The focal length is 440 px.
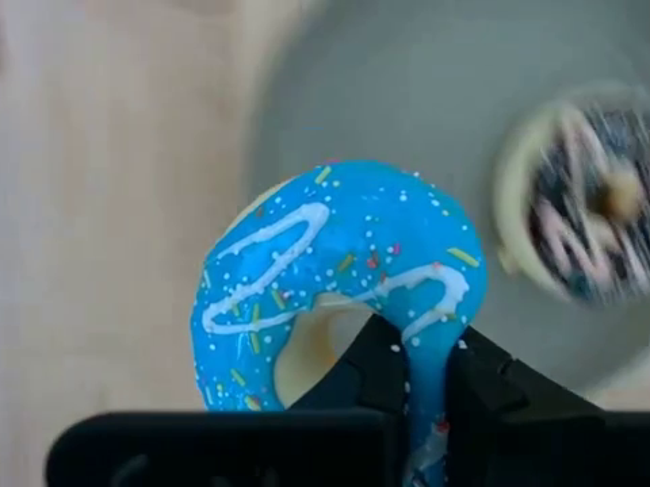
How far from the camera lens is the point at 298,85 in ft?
0.591

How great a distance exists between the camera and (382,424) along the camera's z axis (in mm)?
35

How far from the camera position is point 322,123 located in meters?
0.181

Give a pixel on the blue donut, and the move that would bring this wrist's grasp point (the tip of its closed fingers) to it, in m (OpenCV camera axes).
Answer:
[339,305], offset (-0.019, -0.007, -0.019)

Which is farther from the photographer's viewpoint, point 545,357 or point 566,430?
point 545,357

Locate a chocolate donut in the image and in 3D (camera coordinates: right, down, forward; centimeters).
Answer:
(605, 203), at (10.7, -1.5, 15.7)

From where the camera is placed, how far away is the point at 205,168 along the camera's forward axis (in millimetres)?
192

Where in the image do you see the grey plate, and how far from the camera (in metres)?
[381, 81], 0.176 metres

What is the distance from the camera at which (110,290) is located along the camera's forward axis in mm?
206

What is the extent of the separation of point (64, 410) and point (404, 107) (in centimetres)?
21.1

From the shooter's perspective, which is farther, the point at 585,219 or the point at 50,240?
the point at 50,240

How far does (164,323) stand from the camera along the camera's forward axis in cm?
20.8

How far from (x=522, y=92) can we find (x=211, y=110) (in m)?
0.128

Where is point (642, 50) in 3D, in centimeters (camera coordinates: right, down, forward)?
(13.3, -8.1, 17.1)

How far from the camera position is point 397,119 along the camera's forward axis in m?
0.179

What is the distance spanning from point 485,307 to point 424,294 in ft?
0.412

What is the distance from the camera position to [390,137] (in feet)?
0.593

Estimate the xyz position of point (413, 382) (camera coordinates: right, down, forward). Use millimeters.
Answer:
(16, 26, 80)

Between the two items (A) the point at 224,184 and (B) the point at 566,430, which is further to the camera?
(A) the point at 224,184

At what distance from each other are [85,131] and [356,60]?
11.5cm
